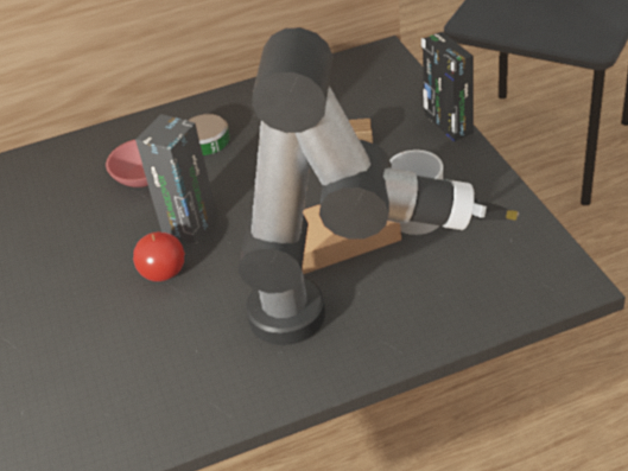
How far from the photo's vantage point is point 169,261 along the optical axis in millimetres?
1481

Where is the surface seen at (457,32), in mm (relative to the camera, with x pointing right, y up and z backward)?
(361, 511, -2457)

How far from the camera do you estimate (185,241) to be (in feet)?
5.189

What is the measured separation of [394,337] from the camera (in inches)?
54.68

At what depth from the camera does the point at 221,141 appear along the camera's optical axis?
173.6 centimetres

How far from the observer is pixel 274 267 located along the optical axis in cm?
130.3

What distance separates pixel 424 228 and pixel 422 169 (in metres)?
0.097

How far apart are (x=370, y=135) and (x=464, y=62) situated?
205mm

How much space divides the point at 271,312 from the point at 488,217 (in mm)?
351

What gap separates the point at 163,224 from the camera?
158.1cm

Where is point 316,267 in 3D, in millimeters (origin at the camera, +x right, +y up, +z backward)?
(4, -49, -1501)

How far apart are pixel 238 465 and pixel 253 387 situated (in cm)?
84.0

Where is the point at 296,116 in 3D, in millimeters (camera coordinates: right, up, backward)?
(-21, 137, -1128)

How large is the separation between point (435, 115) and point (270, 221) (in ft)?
1.860

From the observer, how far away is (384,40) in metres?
1.958

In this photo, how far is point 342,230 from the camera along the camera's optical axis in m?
1.217

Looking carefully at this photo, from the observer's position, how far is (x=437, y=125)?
173.2 cm

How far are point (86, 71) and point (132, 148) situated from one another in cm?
17.5
